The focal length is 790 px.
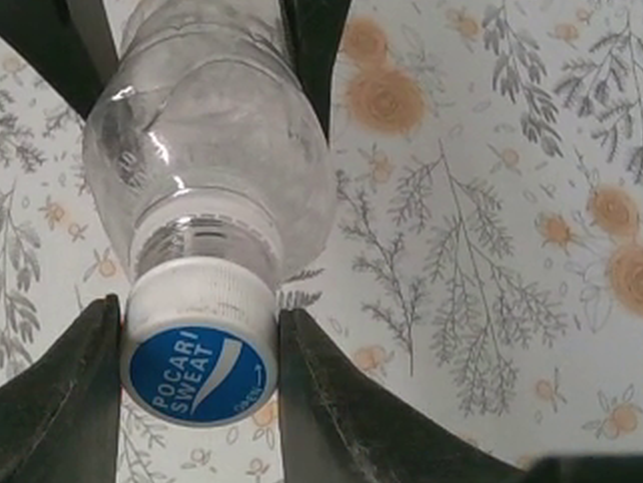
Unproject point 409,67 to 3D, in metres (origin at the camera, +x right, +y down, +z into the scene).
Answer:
(0.051, -0.104, 0.479)

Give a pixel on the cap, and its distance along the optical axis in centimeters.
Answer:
(199,343), 13.3 centimeters

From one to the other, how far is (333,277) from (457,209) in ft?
0.27

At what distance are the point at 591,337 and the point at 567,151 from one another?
110 millimetres

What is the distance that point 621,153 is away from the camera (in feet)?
1.59

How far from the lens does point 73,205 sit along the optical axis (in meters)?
0.41

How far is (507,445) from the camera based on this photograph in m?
0.41

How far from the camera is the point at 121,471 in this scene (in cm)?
36.9

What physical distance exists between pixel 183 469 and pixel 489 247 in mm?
203

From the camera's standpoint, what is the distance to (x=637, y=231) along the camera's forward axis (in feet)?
1.53

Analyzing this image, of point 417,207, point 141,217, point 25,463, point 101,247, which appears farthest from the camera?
point 417,207

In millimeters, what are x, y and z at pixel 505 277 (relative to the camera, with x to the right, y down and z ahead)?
(98, 19, 442)

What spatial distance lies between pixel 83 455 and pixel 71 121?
1.219 ft

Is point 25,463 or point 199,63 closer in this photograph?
point 25,463

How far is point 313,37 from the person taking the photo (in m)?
0.20

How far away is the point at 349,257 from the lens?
0.43 m

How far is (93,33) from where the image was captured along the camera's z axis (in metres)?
0.20

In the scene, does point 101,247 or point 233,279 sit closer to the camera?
point 233,279
